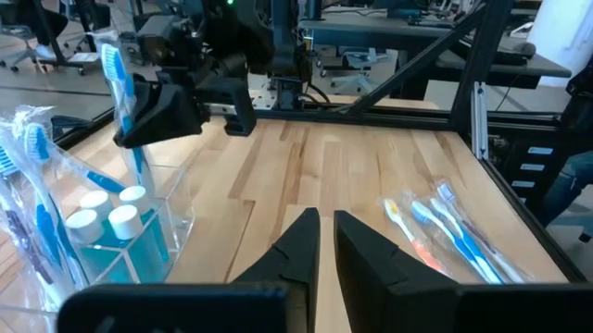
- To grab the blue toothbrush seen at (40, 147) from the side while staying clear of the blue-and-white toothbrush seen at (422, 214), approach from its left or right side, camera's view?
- Left
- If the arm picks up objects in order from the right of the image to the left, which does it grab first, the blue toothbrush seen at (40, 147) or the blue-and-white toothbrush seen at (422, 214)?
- The blue-and-white toothbrush
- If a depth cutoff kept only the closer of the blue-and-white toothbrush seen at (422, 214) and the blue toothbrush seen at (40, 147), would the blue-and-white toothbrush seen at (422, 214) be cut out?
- Yes
